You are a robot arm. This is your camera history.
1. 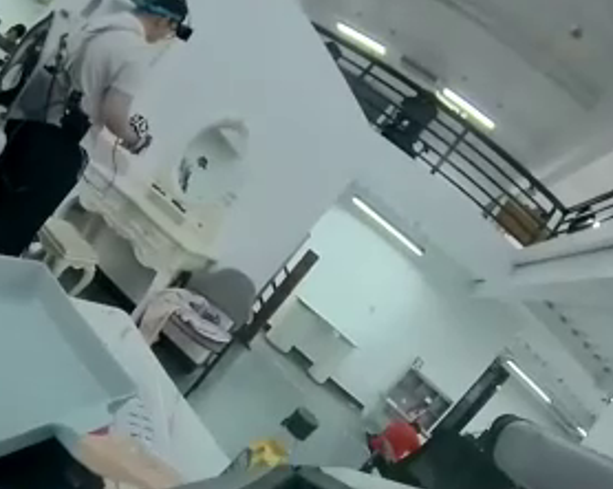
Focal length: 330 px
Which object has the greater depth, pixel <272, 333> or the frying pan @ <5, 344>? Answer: pixel <272, 333>
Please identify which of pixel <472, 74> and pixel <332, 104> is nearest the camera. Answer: pixel <332, 104>
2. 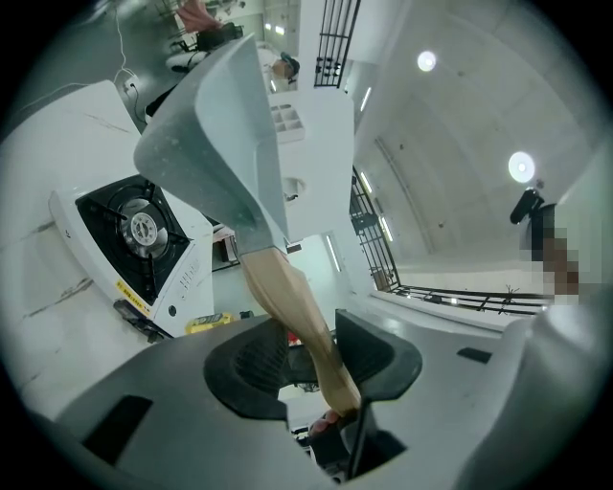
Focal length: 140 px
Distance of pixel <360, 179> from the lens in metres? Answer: approximately 4.55 m
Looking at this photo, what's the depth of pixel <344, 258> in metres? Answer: approximately 4.10 m
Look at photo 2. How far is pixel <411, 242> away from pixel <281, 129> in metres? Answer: approximately 6.50 m
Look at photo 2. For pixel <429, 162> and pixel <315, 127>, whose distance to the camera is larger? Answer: pixel <429, 162>
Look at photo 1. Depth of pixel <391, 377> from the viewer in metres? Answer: approximately 4.42 m
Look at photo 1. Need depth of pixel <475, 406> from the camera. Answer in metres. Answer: approximately 4.41 m
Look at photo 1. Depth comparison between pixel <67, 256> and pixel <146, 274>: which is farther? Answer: pixel <146, 274>
